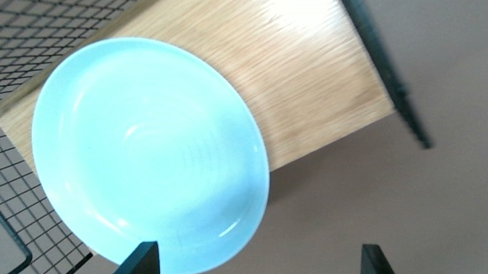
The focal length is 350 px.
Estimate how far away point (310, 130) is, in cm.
24.4
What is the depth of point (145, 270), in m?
0.135
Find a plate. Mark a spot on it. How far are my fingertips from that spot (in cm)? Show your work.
Where the fingertips would meet: at (264, 252), depth ≈ 16.4 cm
Plate: at (148, 147), depth ≈ 26.5 cm
Forward = object depth - fingertip depth = 26.5 - 16.4 = 10.1 cm
Right of the fingertips ≈ -9.5 cm
Down from the fingertips ≈ -4.4 cm
Straight-line distance = √(forward² + right² + down²) = √(10.1² + (-9.5)² + (-4.4)²) = 14.5 cm
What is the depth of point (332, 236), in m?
0.441
